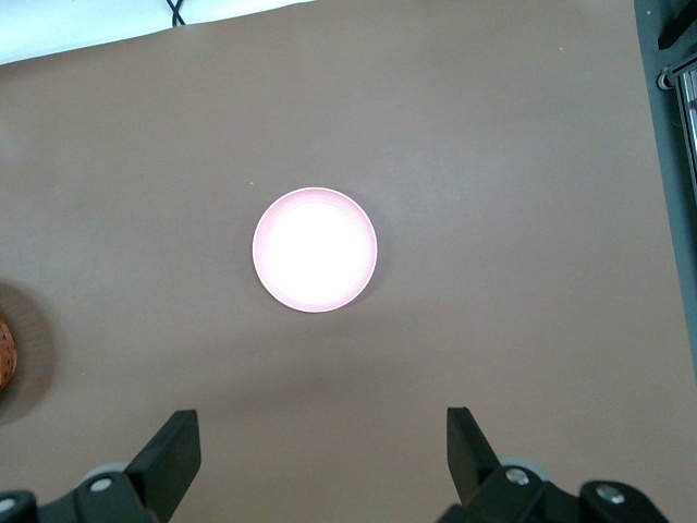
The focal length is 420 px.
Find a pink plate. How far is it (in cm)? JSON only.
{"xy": [316, 242], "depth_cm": 67.9}
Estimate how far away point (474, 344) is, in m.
0.698
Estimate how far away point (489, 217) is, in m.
0.690
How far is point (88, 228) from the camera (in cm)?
69.5
